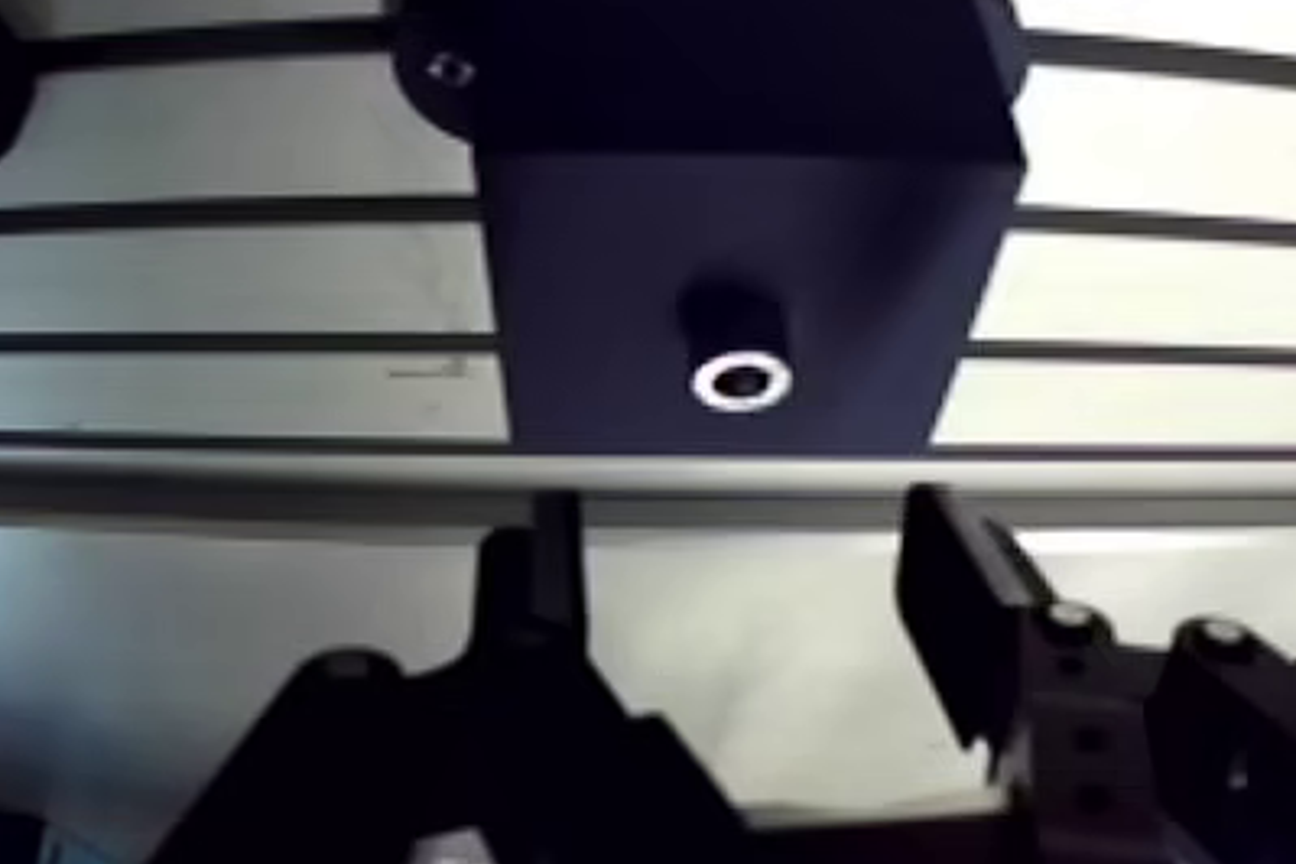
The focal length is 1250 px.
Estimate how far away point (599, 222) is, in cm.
16.9
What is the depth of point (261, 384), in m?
0.33
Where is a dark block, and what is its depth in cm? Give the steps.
Position in the image: (748, 144)
Edge pixels: (475, 164), (1024, 164)
Size in pixels = 1024 − 475 = 549 px
Actual size ≈ 7.3 cm
Distance from the camera = focal length × actual size ÷ size in pixels = 1250 × 7.3 ÷ 549 = 16.6 cm
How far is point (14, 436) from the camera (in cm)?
36.9
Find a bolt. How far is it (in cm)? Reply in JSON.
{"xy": [738, 375], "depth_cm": 18.9}
